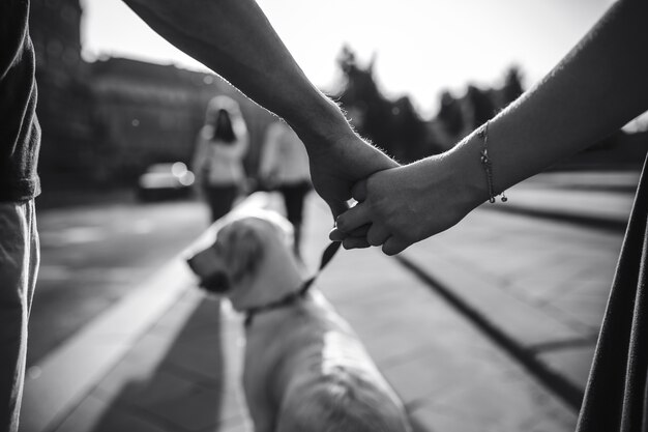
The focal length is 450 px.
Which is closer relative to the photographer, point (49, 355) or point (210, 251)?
point (210, 251)

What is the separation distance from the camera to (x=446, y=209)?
111cm

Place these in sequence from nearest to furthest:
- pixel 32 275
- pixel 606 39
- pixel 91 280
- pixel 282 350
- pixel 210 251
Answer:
pixel 606 39, pixel 32 275, pixel 282 350, pixel 210 251, pixel 91 280

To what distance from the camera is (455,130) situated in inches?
1316

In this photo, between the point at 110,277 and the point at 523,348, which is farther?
the point at 110,277

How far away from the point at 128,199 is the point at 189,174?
368 centimetres

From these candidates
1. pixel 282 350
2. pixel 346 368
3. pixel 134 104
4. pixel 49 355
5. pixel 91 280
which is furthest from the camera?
pixel 134 104

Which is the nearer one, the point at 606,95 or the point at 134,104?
the point at 606,95

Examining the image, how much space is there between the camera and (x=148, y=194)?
18953 mm

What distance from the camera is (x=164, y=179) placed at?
2027cm

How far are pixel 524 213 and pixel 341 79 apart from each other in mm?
7982

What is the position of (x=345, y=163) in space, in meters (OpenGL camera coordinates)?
(0.06, 0.14, -1.22)

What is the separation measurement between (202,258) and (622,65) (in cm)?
214

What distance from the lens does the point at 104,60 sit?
3641 cm

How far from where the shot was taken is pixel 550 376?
104 inches

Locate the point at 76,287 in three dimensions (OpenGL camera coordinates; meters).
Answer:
(-2.83, -0.82, -5.11)

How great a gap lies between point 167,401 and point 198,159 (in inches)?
125

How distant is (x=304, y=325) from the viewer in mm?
1984

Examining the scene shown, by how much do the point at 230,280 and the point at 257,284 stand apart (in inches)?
7.8

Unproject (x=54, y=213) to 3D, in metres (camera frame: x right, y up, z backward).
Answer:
(-8.19, 0.06, -13.58)

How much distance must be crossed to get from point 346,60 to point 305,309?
4.27ft

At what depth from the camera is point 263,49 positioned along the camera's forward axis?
1042 millimetres

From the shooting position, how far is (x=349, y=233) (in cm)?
125
